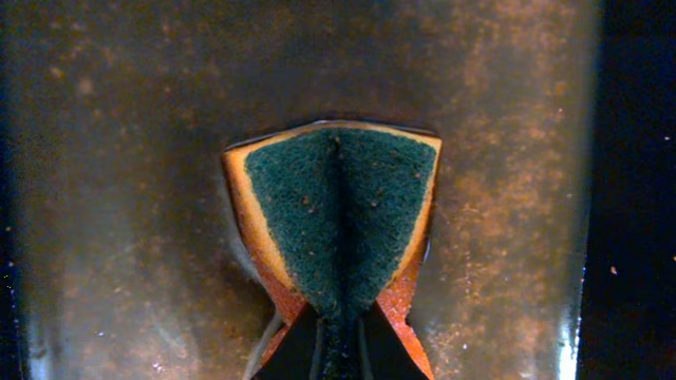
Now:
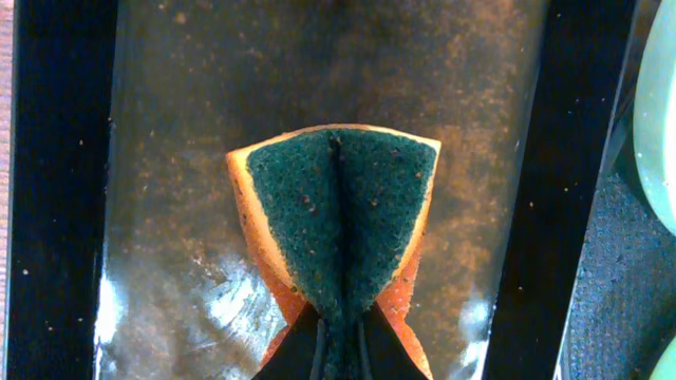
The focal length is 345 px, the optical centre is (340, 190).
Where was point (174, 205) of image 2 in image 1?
[117, 324]
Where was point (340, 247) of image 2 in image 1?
on the gripper
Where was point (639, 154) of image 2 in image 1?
out of view
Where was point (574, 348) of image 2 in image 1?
out of view
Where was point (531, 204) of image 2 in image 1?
[613, 266]
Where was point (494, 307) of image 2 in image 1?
out of view
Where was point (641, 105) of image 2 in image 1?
out of view
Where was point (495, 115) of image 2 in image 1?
[544, 143]
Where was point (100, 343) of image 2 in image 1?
out of view
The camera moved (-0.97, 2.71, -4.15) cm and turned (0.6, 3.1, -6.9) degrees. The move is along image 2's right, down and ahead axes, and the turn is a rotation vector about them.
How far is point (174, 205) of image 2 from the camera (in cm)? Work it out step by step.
Match in image 1: (117, 324)
Lens distortion: small
Without the rotation = (117, 324) rotated by (-0.6, -3.1, 6.9) degrees = (73, 303)
Parallax in x = 73 - 174 = -101 px
Pixels from centre = 73 - 340 = -267 px
Depth = (focal length × move right - pixels from centre × move ahead) / parallax = (345 × (-0.97) - (-267) × (-4.15)) / (-101) = (-334.65 - 1108.05) / (-101) = -1442.7 / (-101) = 14.3 cm
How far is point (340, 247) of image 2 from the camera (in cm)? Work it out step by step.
Match in image 1: it moves with the camera, so can't triangulate
Estimated depth ≈ 8.3 cm
